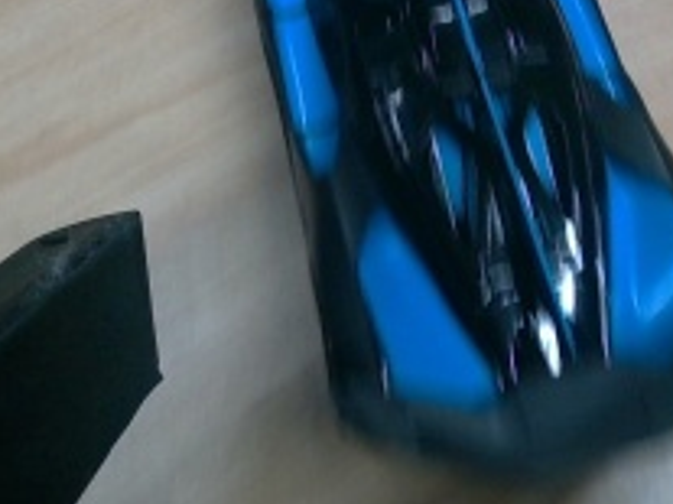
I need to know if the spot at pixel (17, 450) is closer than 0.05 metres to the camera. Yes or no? no
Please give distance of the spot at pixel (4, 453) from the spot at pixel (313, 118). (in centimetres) 6.9 centimetres
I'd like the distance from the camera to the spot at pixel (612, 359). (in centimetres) 9.6 centimetres
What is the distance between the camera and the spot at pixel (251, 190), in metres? 0.145 metres
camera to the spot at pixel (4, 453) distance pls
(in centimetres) 6.8 centimetres
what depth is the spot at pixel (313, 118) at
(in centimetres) 11.8 centimetres
